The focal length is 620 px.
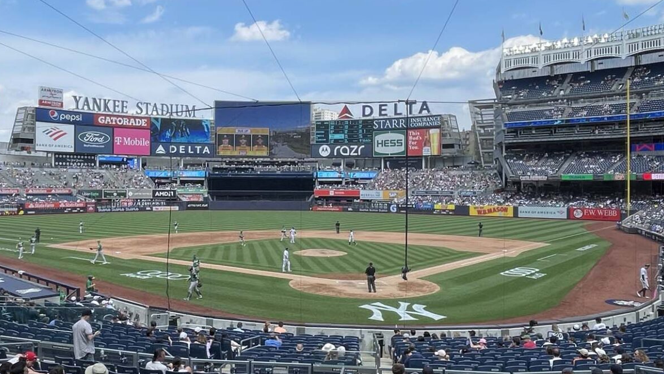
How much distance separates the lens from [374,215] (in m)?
71.7

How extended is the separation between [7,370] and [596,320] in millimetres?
20479

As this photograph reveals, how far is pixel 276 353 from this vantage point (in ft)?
53.9

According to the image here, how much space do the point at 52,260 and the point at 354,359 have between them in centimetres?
2529

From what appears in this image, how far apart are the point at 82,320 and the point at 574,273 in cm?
2777

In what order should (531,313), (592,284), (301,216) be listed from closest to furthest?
(531,313)
(592,284)
(301,216)

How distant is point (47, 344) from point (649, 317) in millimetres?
21968

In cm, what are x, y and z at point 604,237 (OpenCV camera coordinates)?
(2106, 391, 5042)

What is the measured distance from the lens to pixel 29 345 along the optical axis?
14.5 metres

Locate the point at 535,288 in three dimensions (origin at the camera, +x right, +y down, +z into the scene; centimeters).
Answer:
(934, 472, 2978)

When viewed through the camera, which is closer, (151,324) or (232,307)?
(151,324)

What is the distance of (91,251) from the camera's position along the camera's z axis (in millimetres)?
39044

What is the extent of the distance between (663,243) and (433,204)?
33.3 m

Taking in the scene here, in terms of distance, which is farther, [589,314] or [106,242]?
[106,242]

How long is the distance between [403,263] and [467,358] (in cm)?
2045

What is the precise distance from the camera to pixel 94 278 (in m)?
29.6

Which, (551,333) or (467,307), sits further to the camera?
(467,307)

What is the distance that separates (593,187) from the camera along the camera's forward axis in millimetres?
81222

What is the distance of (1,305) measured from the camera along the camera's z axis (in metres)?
19.3

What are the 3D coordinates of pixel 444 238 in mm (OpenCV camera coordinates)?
(8586, 3995, 49242)

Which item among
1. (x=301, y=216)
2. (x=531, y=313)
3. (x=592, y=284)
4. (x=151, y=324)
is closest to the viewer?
(x=151, y=324)

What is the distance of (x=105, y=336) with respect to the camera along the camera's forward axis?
16.8 m

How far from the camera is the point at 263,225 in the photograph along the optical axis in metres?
59.2
